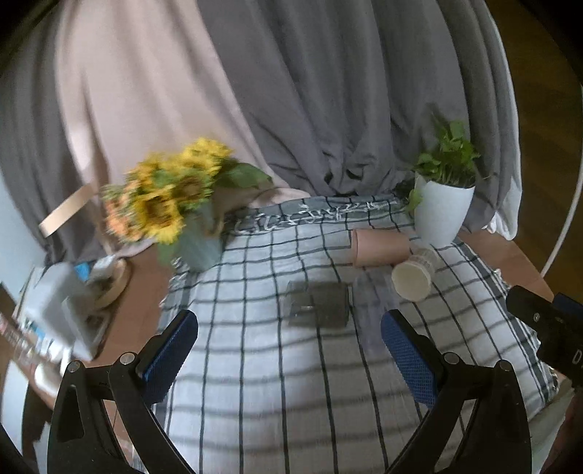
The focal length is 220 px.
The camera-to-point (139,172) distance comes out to 315 mm.
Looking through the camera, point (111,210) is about 295 mm away.
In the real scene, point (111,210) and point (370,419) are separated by 506 mm, point to point.
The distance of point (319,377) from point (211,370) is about 164 mm.
